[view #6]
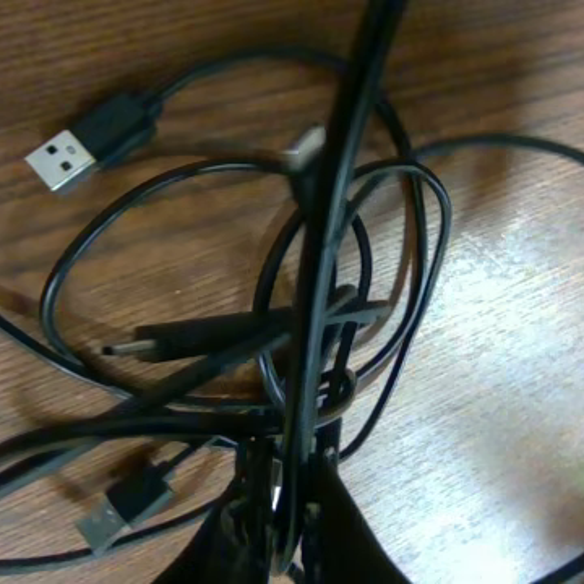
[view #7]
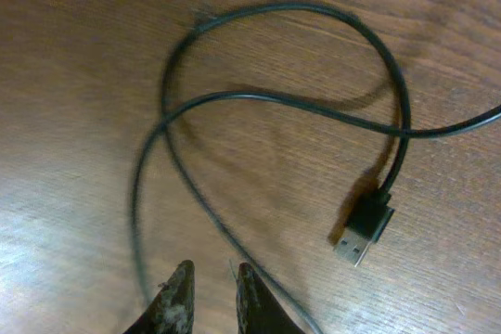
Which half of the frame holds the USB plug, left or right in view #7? right
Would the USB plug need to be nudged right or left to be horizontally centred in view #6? right
